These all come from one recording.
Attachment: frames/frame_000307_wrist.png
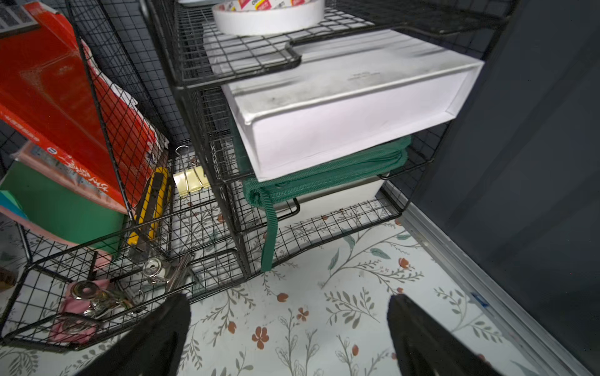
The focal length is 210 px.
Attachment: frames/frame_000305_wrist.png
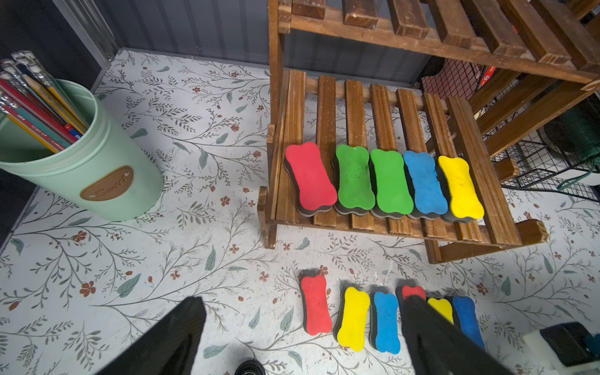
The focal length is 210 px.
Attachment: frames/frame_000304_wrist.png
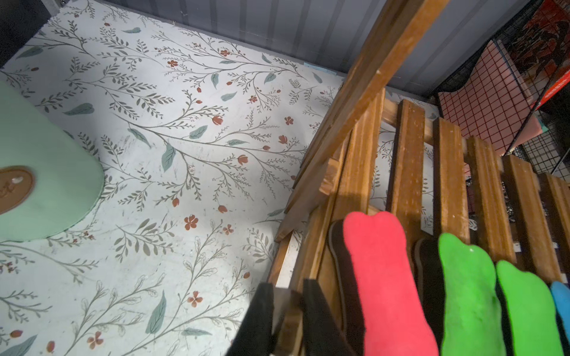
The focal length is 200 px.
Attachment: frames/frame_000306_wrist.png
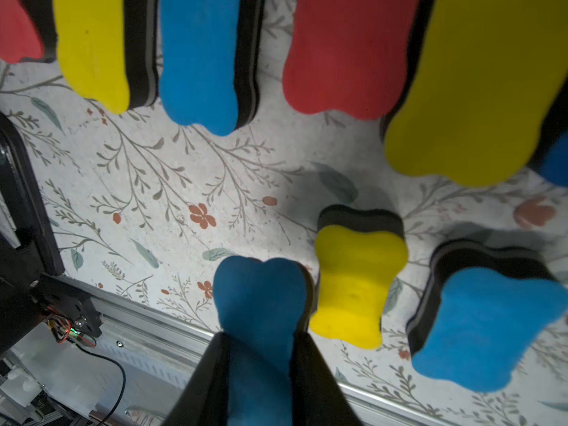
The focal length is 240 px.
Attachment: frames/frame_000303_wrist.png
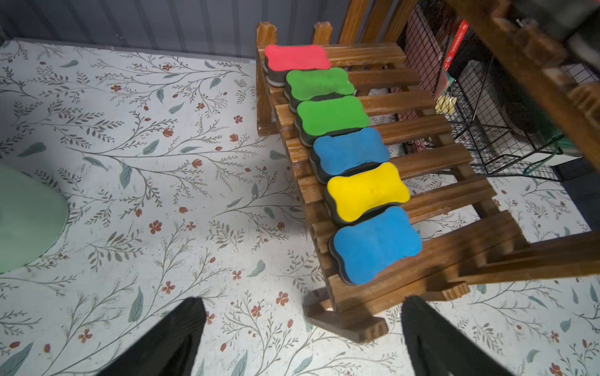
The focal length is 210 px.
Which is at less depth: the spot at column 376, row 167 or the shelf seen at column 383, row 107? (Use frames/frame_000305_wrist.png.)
The spot at column 376, row 167.

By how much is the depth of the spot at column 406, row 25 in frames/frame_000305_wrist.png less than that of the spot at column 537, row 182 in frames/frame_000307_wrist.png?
4.9 cm.

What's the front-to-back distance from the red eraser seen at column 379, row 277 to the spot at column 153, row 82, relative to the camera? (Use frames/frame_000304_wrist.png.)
About 21.9 cm.

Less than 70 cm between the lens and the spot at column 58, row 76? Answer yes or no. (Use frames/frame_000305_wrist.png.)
Yes.

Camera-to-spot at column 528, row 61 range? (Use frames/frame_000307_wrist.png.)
About 18.5 cm.

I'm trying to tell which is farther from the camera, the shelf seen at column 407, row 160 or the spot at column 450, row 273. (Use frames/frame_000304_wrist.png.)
The shelf seen at column 407, row 160.

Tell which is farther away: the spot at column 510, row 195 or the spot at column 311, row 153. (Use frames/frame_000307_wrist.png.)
The spot at column 510, row 195.

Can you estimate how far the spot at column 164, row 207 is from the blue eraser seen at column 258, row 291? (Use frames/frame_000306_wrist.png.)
About 9.9 cm.

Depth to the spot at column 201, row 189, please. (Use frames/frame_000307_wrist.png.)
About 34.3 cm.

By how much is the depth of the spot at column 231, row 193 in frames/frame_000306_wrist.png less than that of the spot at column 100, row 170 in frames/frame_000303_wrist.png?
17.4 cm.

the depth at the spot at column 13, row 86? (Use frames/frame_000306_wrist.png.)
About 13.8 cm.

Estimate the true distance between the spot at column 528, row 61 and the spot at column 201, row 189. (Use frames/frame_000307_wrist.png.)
About 40.4 cm.

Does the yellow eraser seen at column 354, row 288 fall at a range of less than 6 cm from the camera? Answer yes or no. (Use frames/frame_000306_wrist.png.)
No.

